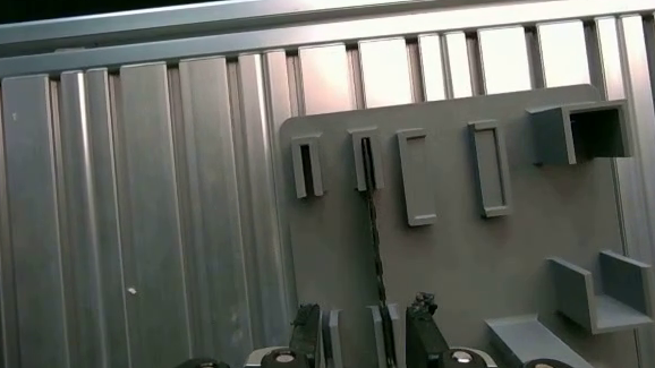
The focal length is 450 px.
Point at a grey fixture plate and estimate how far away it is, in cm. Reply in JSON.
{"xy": [484, 266], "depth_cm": 28.4}
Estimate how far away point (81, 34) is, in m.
0.295
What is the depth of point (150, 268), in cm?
29.0
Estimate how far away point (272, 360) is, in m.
0.116
